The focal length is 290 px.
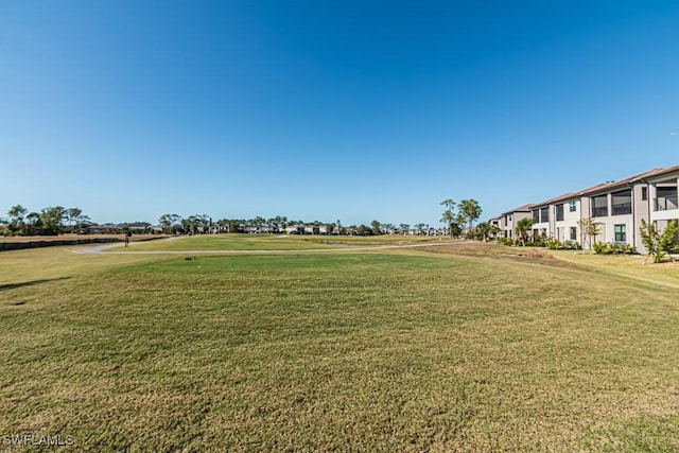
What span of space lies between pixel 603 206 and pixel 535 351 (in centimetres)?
3220

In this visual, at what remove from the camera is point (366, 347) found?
5.14 meters

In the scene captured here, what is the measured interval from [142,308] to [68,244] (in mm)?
43124

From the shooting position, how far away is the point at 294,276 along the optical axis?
1035cm

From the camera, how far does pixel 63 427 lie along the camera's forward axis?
305 centimetres

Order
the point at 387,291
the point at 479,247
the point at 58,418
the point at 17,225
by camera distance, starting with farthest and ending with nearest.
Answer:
1. the point at 17,225
2. the point at 479,247
3. the point at 387,291
4. the point at 58,418

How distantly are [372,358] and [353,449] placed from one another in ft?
6.42

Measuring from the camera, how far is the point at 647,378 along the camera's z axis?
13.7 feet

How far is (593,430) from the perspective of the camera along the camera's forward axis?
3.09 meters

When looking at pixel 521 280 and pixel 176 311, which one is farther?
pixel 521 280

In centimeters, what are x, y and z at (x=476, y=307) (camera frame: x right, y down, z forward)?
(360, 211, 756)

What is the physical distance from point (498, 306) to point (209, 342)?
7031 mm

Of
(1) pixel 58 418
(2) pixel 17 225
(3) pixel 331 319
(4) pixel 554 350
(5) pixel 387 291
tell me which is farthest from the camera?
(2) pixel 17 225

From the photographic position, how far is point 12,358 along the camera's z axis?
454cm

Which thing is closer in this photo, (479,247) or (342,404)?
(342,404)

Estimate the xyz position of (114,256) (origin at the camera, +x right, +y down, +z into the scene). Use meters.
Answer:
(-14.78, 1.95, 18.91)

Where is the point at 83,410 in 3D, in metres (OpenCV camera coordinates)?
(-2.94, 2.11, 3.31)

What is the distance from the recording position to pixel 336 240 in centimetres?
6444

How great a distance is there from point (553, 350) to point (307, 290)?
601 cm

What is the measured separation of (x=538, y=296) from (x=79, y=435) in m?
10.3

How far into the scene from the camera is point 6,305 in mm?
7094

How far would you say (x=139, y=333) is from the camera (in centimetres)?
554

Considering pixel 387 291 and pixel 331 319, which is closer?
pixel 331 319
